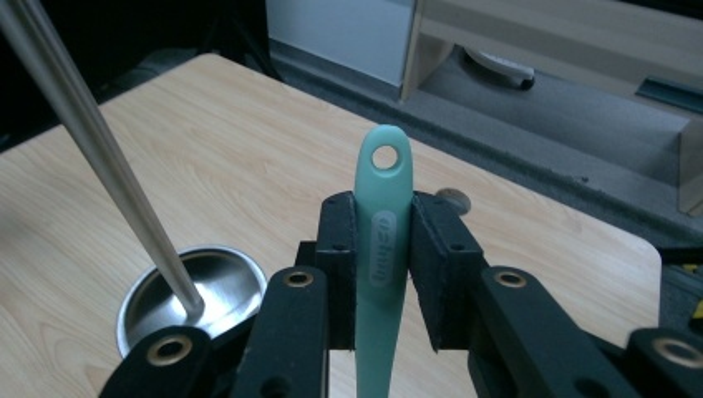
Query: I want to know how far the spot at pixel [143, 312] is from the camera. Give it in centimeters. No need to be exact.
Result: 35
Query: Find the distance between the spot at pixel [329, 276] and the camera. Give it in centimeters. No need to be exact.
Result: 8
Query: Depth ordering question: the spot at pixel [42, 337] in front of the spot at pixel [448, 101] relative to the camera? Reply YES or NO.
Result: YES
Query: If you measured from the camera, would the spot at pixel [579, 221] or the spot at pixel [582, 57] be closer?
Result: spot at pixel [579, 221]
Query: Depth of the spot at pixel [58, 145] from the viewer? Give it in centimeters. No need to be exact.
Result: 51
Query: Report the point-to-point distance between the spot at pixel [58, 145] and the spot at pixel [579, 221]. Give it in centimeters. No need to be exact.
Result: 73
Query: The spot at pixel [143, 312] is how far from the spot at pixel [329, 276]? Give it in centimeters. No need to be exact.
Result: 36
